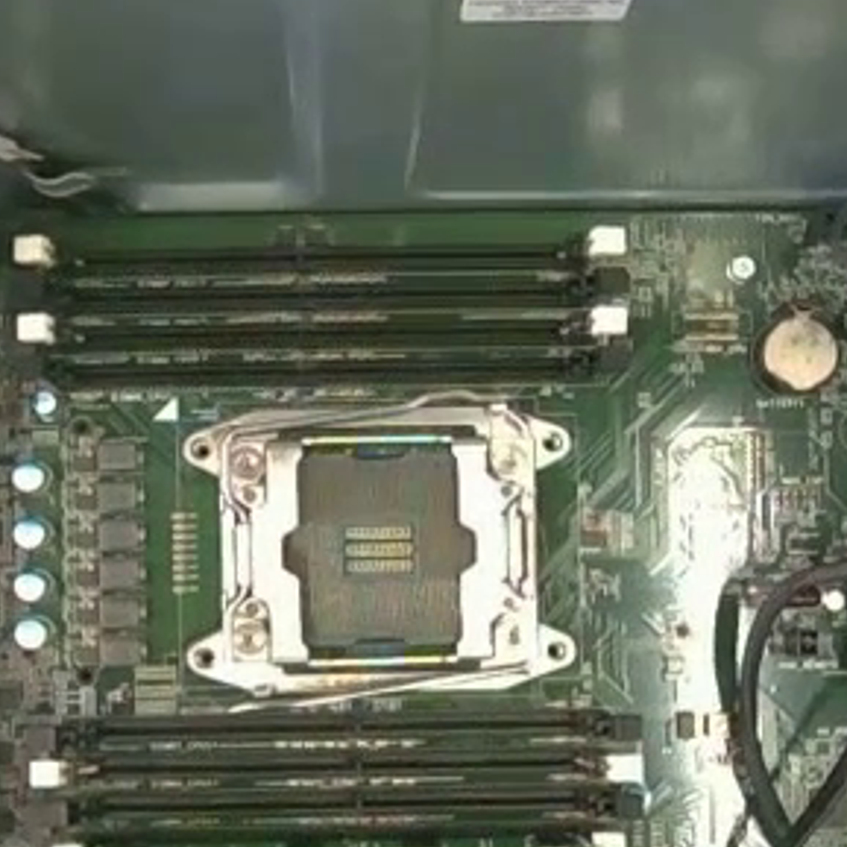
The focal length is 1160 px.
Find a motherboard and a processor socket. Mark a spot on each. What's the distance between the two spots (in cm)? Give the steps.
Motherboard: pixel (235, 581), depth ≈ 31.2 cm
Processor socket: pixel (379, 561), depth ≈ 31.2 cm
Offset across the image ≈ 3.9 cm
Depth offset = 31.2 − 31.2 = 0.0 cm
Straight-line distance = √(offset across the image² + depth offset²) = √(3.9² + 0.0²) = 3.9 cm
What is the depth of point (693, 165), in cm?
28.7
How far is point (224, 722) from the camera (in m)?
0.313
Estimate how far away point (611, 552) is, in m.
0.315
